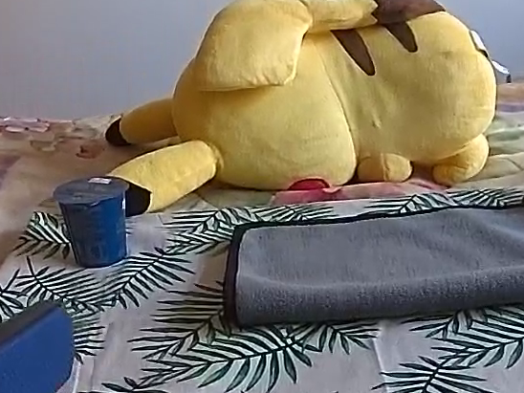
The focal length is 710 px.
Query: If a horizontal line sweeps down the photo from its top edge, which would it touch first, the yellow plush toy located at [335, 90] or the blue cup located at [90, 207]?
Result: the yellow plush toy
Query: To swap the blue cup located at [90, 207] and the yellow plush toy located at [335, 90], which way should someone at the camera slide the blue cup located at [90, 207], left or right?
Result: right
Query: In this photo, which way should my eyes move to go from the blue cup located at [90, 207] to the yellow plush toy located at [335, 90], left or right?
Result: right
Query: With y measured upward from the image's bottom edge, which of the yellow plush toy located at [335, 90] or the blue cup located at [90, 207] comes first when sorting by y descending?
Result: the yellow plush toy
